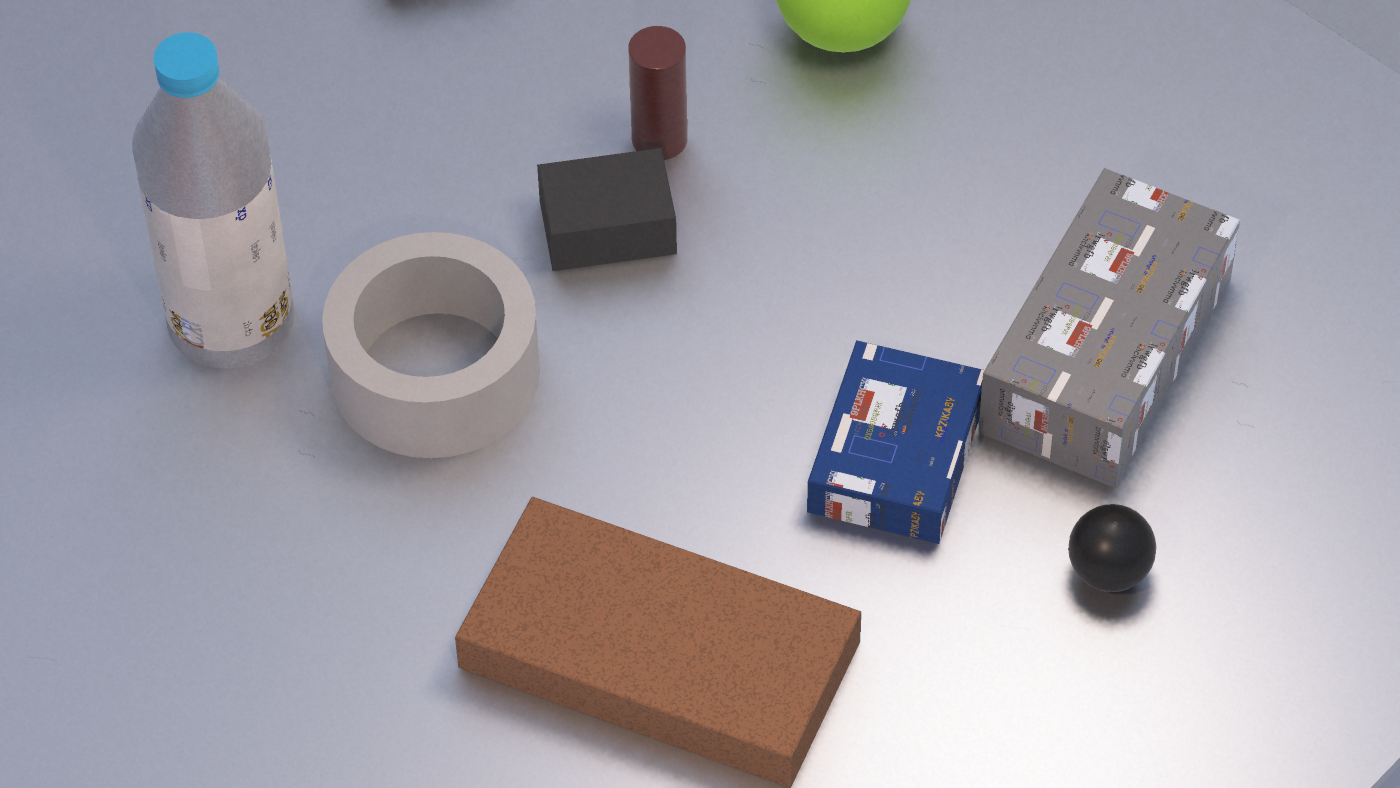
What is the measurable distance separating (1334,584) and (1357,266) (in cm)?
20.0

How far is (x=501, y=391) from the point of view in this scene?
6.544 feet

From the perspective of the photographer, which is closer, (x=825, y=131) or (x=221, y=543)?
(x=221, y=543)

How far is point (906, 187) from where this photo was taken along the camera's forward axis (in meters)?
2.115

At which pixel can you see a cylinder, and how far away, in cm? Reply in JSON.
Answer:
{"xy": [658, 90], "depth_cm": 208.1}

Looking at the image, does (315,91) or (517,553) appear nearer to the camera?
(517,553)

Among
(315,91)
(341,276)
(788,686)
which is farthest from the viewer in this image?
(315,91)

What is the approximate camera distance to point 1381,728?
6.288 ft

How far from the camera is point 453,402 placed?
1.980 metres

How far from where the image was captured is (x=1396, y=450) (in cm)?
201.2

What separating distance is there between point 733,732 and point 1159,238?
13.86 inches

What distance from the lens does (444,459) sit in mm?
2015

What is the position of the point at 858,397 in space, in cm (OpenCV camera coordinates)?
(7.9, 0.2, 200.0)

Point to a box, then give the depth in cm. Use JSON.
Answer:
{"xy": [607, 209], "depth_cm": 206.8}

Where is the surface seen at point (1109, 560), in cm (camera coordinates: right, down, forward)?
(19.8, 8.0, 193.3)

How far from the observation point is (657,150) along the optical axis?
209.1 centimetres

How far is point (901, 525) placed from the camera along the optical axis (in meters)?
1.977

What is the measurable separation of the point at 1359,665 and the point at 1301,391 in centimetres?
16.5

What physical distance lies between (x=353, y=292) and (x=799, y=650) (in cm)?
30.1
